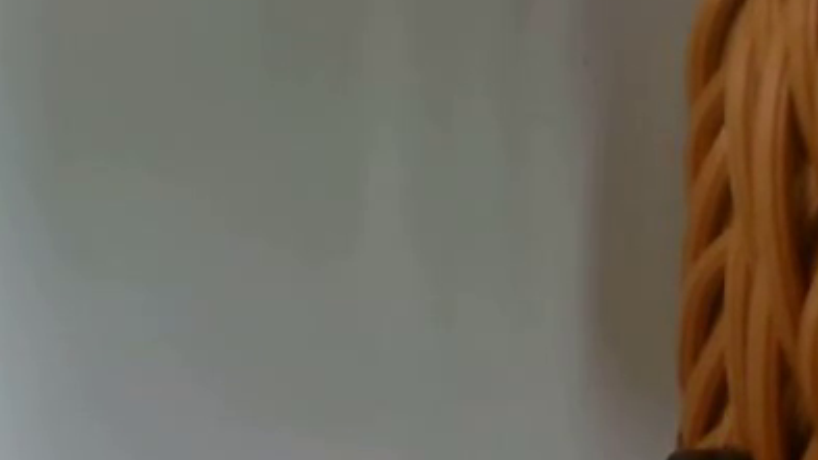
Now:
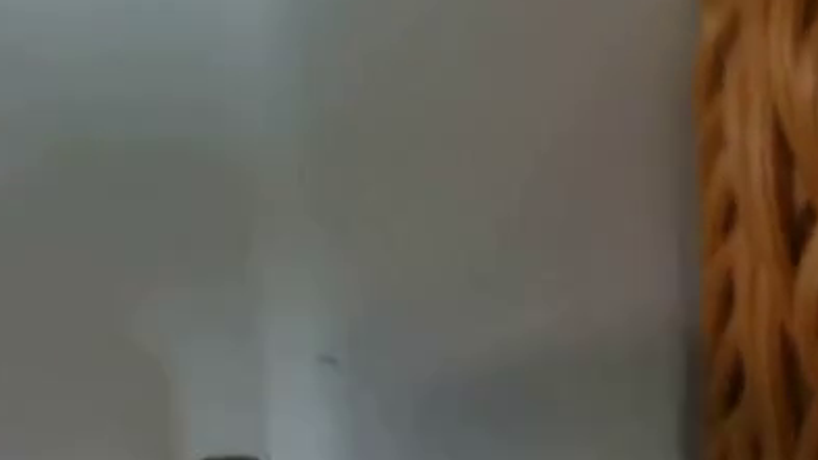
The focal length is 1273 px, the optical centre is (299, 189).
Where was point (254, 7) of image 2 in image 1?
out of view
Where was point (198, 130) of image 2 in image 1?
out of view
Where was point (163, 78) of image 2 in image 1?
out of view
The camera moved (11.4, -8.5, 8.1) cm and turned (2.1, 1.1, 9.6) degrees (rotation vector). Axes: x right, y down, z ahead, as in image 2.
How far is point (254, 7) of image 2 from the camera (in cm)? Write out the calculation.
Match in image 1: out of view, so can't triangulate
Estimated depth: about 12.7 cm
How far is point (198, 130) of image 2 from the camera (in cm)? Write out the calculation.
Match in image 1: out of view, so can't triangulate
Estimated depth: about 12.7 cm
